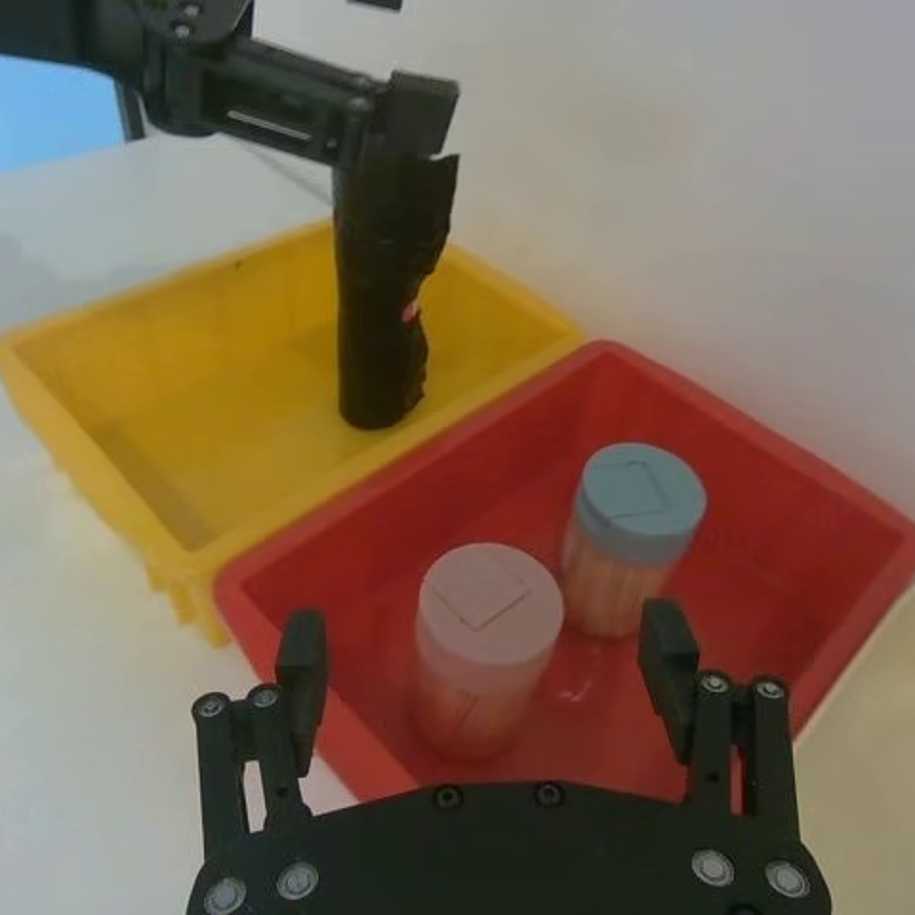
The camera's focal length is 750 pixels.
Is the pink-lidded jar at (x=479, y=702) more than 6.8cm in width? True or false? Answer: false
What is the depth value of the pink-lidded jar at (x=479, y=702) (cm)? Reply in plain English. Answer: Close to 25.8cm.
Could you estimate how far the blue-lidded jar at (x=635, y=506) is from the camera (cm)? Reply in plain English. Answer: 29.2cm, roughly.
